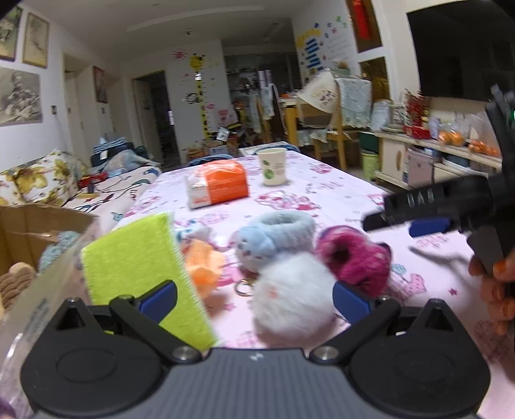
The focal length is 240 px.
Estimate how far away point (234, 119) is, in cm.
335.2
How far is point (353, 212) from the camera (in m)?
0.331
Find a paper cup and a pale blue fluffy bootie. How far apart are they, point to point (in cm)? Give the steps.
Paper cup: at (273, 168), depth: about 48.0 cm
Pale blue fluffy bootie: at (276, 238), depth: about 22.0 cm
Gap in the image plane: about 13.1 cm
Depth gap = 48.0 - 22.0 = 26.0 cm
Total distance = sqrt(gap in the image plane^2 + depth gap^2) = sqrt(13.1^2 + 26.0^2) = 29.1 cm
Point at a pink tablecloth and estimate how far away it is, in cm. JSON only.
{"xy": [322, 187], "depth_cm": 45.0}
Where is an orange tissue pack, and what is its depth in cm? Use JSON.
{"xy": [219, 187], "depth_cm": 42.9}
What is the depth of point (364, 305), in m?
0.096
